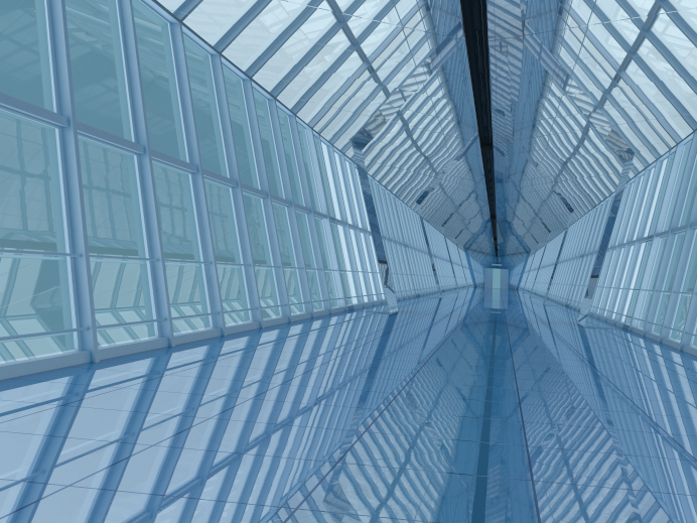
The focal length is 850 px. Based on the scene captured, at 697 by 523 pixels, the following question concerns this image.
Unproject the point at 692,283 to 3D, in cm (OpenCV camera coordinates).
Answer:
(1106, 72, 2852)

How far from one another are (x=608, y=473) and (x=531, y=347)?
30.0ft

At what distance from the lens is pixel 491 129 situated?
53.9 ft

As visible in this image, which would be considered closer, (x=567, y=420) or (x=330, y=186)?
(x=567, y=420)

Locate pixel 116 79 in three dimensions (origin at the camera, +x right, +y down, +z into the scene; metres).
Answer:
(-9.48, -7.19, 34.74)

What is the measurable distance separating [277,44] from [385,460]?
8.80 m

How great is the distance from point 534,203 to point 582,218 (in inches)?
315

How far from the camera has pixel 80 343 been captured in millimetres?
8812

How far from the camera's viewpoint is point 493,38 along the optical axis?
9.47 meters

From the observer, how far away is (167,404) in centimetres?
661

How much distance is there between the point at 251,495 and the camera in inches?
168

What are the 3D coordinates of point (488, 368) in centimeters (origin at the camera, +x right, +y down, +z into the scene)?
(159, 115, 1048)

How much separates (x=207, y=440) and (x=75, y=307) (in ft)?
12.7

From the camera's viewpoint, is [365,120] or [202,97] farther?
[202,97]

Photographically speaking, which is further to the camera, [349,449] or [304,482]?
[349,449]

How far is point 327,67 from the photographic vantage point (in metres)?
13.5

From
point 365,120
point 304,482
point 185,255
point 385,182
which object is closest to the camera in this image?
point 304,482

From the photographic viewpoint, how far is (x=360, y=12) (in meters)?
9.59

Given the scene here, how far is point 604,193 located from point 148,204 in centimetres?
2617

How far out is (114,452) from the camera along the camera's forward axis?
4.97 m

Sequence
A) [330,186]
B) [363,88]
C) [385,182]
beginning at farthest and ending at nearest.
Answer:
[385,182] > [330,186] > [363,88]

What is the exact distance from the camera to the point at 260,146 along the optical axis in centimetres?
1688

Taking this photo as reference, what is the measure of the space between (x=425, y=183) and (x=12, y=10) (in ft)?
72.0
